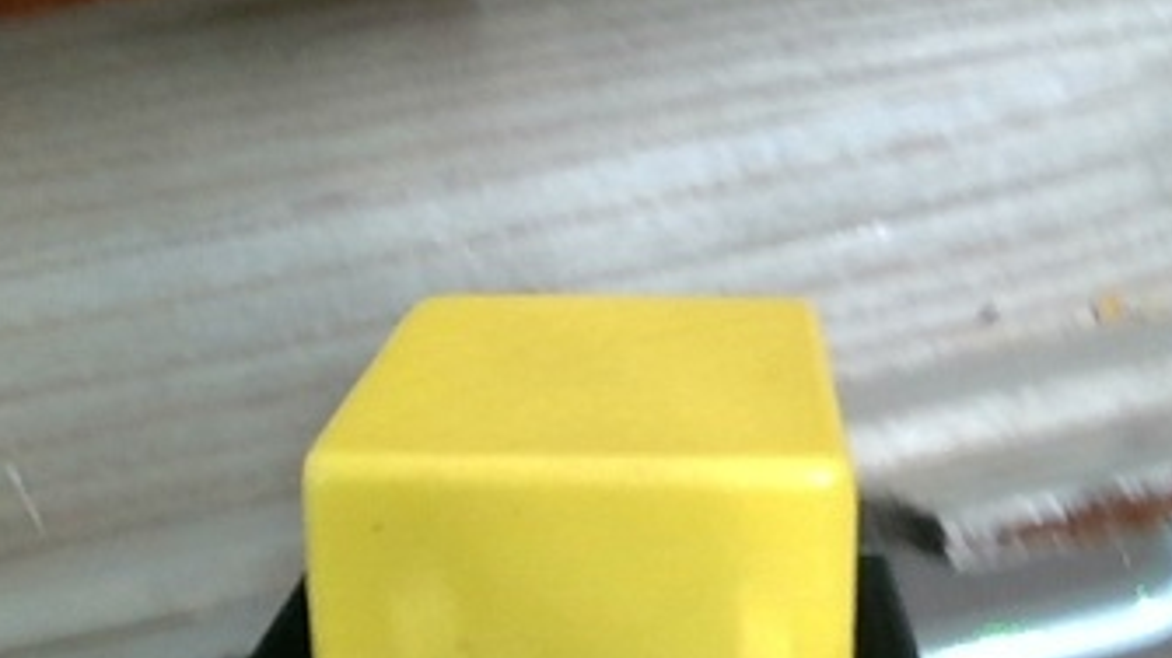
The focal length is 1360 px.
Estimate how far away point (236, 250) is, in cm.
26.5
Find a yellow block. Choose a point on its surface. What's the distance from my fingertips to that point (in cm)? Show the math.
Where the fingertips would meet: pixel (612, 628), depth ~ 16.4 cm
Yellow block: pixel (579, 505), depth ~ 12.0 cm
Forward = object depth - fingertip depth = 12.0 - 16.4 = -4.4 cm
Right of the fingertips ~ 0.0 cm
Down from the fingertips ~ -2.7 cm
Straight-line distance = sqrt(forward**2 + right**2 + down**2) = sqrt((-4.4)**2 + 0.0**2 + (-2.7)**2) = 5.2 cm
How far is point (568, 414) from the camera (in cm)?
13.2
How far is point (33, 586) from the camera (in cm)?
23.9
